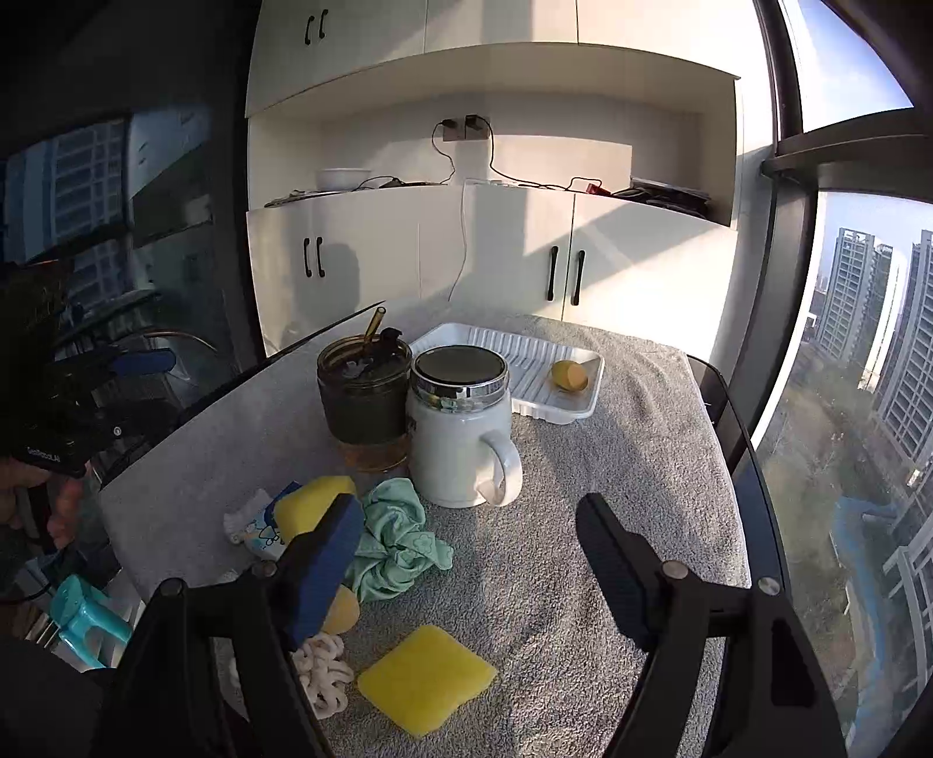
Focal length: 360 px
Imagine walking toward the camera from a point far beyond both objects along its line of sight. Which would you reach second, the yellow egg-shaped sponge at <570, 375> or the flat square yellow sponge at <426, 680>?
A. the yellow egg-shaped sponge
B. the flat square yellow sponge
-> B
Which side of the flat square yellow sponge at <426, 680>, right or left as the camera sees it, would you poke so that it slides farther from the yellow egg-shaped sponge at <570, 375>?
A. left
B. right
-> B
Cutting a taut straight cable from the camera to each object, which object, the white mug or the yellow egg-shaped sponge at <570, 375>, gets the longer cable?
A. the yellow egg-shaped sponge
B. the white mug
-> A
